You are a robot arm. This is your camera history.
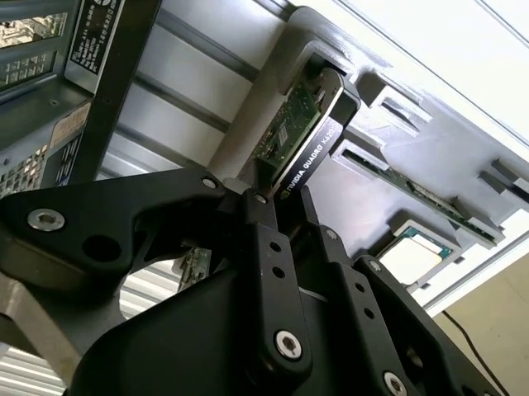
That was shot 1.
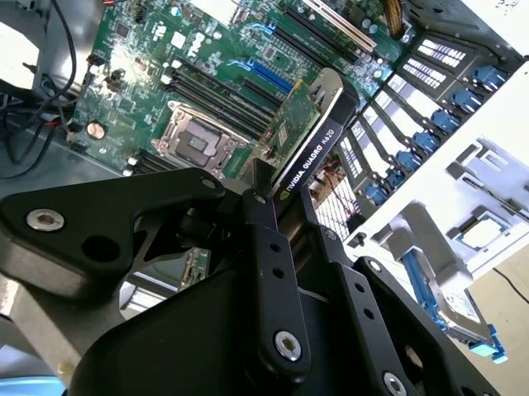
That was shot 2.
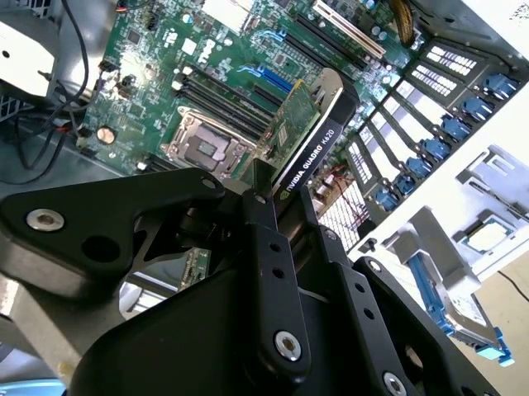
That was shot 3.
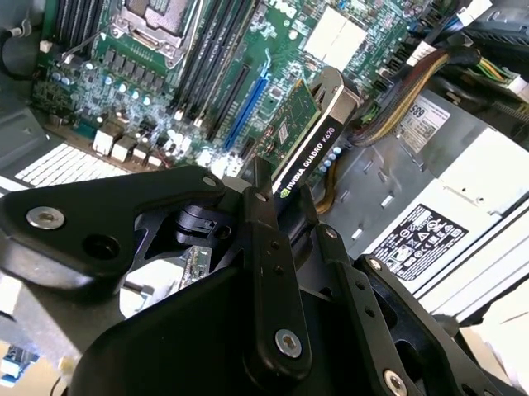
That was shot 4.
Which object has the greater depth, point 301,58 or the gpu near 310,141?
point 301,58

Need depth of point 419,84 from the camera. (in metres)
approximately 0.258 m

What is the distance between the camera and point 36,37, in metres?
approximately 0.312 m

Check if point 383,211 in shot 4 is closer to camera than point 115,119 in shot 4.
yep

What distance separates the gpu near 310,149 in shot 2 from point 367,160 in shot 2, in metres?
approximately 0.201 m

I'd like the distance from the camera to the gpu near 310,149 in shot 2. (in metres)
approximately 0.130 m

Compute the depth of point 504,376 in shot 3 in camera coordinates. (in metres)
approximately 2.252 m

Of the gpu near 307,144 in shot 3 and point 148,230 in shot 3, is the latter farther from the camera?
nope

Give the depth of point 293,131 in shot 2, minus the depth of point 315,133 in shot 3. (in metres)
0.023 m

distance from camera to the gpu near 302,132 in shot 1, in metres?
approximately 0.133 m

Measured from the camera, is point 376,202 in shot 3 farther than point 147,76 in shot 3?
nope

